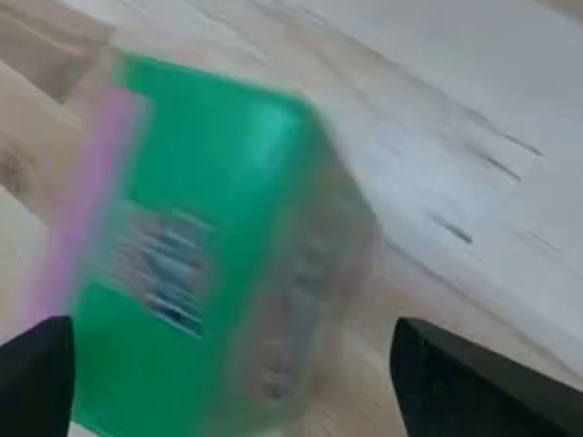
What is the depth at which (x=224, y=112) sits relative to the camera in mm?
111

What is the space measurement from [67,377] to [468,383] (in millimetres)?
60

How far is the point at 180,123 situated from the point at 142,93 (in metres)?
0.010

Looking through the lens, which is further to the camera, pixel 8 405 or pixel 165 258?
pixel 165 258

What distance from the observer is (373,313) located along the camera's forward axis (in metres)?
0.224

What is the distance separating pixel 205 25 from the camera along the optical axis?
0.251 metres

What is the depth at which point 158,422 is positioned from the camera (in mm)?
104

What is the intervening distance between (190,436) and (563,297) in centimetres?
15.5

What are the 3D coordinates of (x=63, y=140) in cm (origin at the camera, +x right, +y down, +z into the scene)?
(-9.8, -3.4, 25.2)

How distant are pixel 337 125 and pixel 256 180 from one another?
0.133 m

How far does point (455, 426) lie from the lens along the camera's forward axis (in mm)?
90

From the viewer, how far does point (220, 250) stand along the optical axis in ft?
0.351

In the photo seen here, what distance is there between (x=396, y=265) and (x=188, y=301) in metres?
0.131

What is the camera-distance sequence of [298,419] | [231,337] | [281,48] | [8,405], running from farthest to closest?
[281,48], [298,419], [231,337], [8,405]

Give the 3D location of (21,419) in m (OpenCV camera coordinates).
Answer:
(-0.035, 0.026, 0.074)

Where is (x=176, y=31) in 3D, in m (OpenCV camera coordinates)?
(-0.048, -0.078, 0.252)

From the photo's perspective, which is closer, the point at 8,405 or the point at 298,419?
the point at 8,405

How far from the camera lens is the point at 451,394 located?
0.295 feet

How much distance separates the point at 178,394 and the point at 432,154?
153mm

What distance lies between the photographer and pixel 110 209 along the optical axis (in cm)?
11.2

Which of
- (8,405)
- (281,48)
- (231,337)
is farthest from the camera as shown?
(281,48)

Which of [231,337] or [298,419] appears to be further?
[298,419]

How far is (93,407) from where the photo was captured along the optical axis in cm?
10.6
